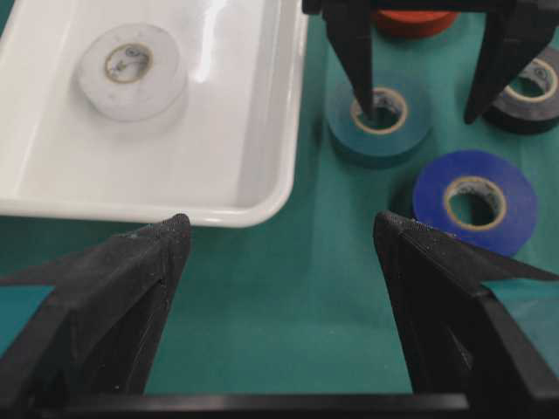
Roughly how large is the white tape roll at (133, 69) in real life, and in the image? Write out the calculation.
Actual span ≈ 7.3 cm
Opposite edges: (87, 95), (178, 50)
Span in pixels = √((178 - 87)² + (95 - 50)²) = 102 px
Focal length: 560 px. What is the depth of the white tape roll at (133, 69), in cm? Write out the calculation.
Distance = focal length × actual span / span in pixels = 560 × 7.3 / 102 = 40.1 cm
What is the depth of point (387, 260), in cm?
15.3
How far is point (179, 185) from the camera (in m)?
0.38
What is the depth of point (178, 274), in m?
0.16
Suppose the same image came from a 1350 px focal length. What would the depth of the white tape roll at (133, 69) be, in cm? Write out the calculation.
Distance = focal length × actual span / span in pixels = 1350 × 7.3 / 102 = 96.6 cm
